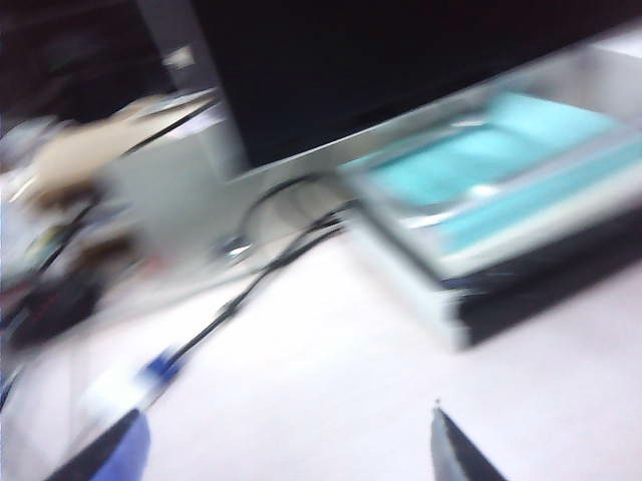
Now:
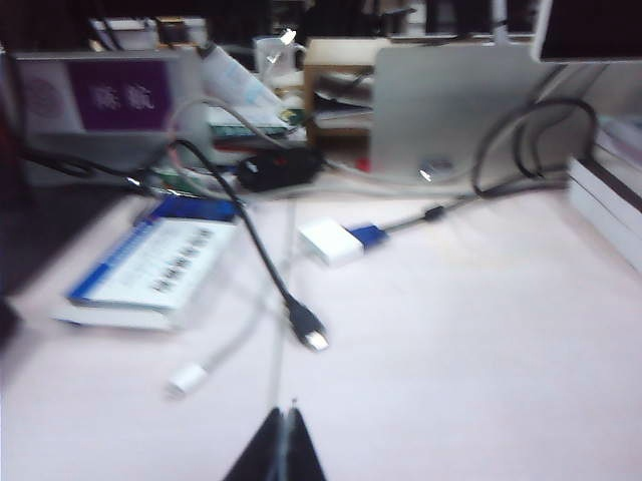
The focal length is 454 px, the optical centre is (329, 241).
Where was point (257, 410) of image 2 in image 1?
out of view
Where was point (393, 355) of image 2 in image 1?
out of view
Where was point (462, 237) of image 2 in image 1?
[262, 326]
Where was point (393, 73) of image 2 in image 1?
[137, 177]
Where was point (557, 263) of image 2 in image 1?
[350, 325]
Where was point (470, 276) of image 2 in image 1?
[271, 377]
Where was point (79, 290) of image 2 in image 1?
out of view
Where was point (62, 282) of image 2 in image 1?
out of view
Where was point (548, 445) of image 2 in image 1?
out of view
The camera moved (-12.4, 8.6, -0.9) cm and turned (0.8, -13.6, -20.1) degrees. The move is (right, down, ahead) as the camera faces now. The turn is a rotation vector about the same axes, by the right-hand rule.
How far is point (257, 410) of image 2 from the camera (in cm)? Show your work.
Match in image 1: out of view, so can't triangulate
Depth ≈ 29.2 cm
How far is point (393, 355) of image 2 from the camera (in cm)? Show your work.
Match in image 1: out of view, so can't triangulate
Depth ≈ 33.2 cm
